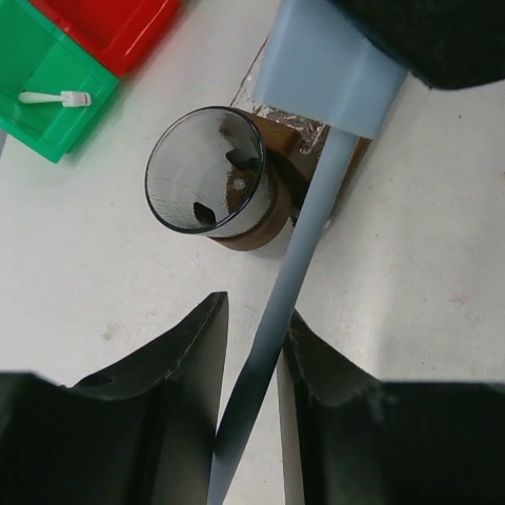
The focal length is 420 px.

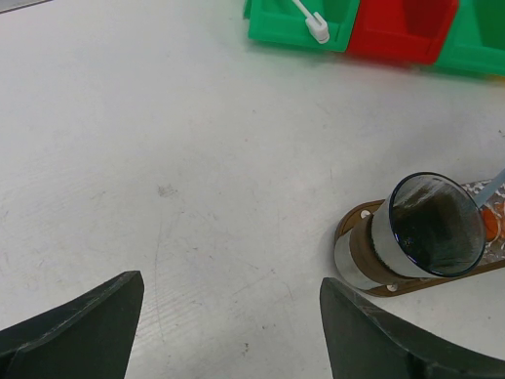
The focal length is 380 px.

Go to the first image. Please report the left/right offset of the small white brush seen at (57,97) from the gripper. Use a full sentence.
Relative to the jaws, the side-to-side position of the small white brush seen at (57,97) is 9.0 inches left.
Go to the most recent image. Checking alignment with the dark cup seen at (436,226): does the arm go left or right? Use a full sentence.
With the gripper as reference, the dark cup seen at (436,226) sits to the right.
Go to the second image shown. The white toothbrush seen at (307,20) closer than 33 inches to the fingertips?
Yep.
